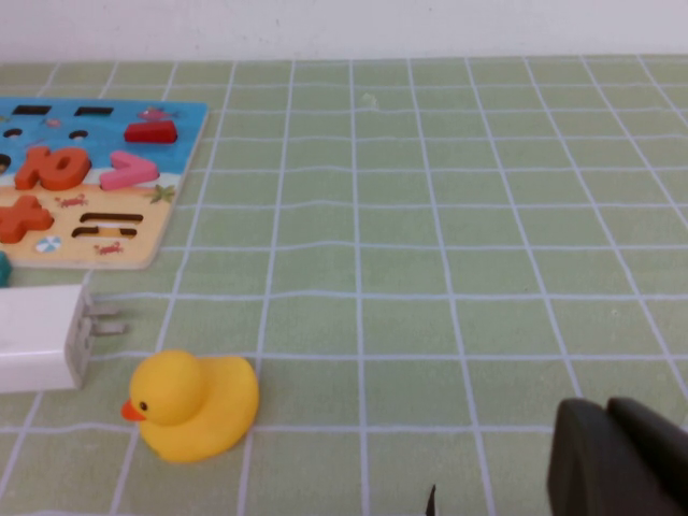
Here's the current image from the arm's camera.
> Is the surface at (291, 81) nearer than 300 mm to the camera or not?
no
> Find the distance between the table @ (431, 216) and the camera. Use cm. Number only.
42.1
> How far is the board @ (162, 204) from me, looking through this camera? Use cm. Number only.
41.8
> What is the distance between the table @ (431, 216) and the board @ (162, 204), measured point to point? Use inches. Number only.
6.8
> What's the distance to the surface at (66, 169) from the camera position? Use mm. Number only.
426
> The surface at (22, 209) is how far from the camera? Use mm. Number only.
396
